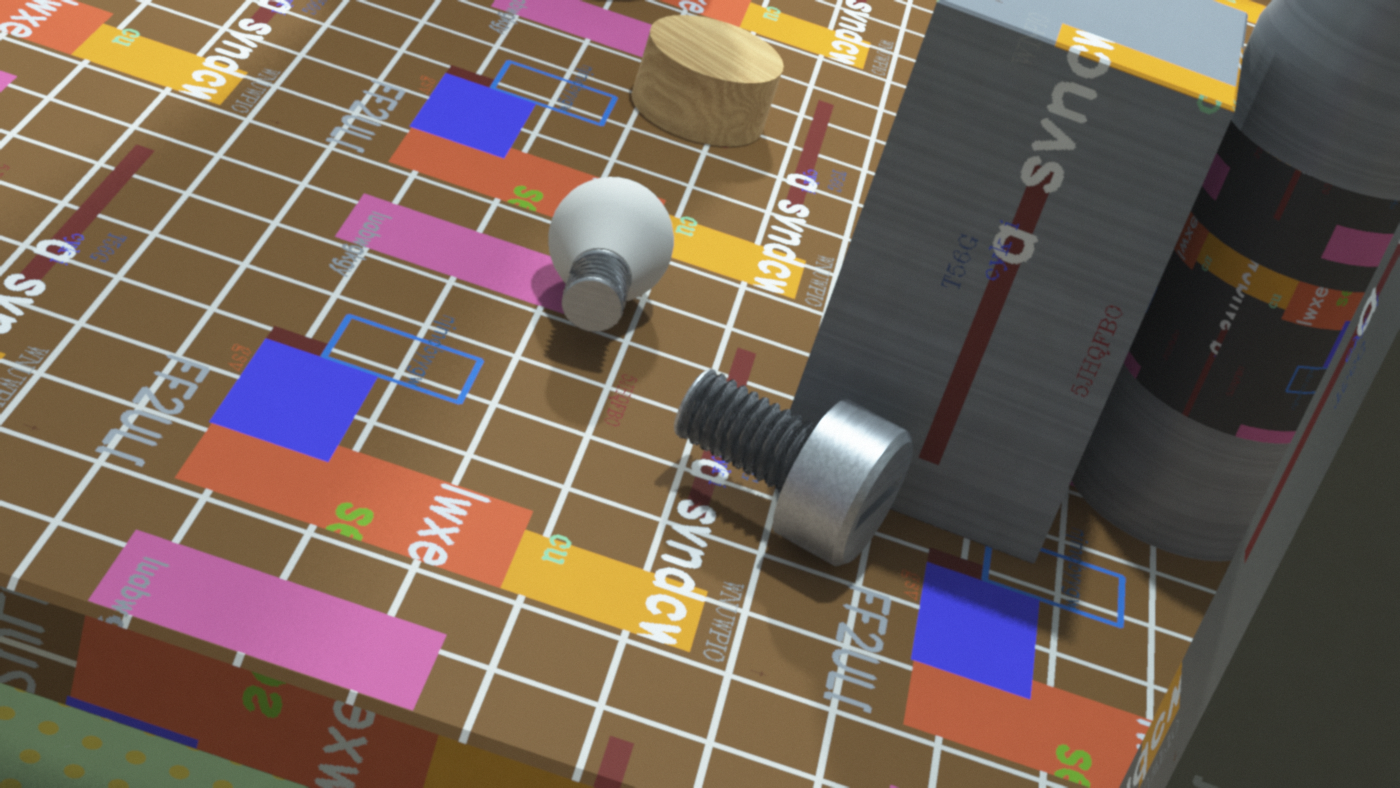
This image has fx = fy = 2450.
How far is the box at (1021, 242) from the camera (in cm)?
59.0
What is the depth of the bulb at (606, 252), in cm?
67.7
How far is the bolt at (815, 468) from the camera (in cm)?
61.0
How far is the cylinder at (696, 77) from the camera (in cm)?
78.7
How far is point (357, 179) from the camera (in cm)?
70.6
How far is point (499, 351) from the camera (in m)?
0.651
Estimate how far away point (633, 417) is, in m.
0.643
